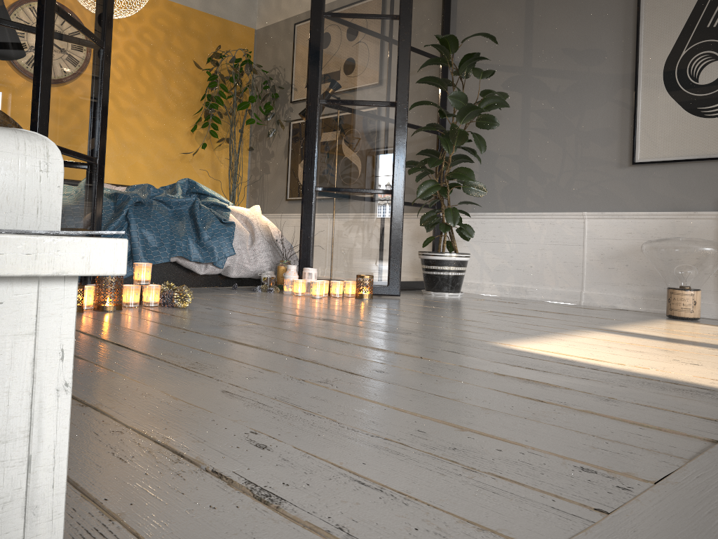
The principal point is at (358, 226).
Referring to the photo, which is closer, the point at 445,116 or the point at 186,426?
the point at 186,426

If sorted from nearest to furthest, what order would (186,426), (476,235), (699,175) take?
(186,426) → (699,175) → (476,235)

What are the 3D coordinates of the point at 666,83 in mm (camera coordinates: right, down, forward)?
(1829, -855, 3691)

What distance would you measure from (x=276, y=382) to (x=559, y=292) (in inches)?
122

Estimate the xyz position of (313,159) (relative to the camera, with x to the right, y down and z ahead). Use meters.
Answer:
(-0.28, -0.42, 3.89)

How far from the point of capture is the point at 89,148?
284cm

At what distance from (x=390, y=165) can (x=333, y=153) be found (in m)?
0.37

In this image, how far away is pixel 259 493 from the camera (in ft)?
2.61

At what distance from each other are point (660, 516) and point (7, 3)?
9.92 ft

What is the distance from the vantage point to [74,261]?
1.29 feet

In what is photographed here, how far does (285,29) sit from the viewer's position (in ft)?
21.1

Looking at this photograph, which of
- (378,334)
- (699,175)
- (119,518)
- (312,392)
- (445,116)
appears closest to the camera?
(119,518)

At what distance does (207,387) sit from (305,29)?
5.34m

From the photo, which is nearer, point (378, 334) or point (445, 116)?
point (378, 334)

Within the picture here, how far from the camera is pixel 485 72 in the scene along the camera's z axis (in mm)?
4016

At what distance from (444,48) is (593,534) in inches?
147

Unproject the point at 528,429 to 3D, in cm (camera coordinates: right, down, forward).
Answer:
(31, 37, 113)

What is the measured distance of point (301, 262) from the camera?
3877mm

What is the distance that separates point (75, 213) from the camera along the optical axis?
2.73 metres

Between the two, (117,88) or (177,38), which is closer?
(117,88)

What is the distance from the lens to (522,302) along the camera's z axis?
4.01 m

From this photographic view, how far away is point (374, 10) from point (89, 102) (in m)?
1.90

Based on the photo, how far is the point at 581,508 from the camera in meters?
0.79
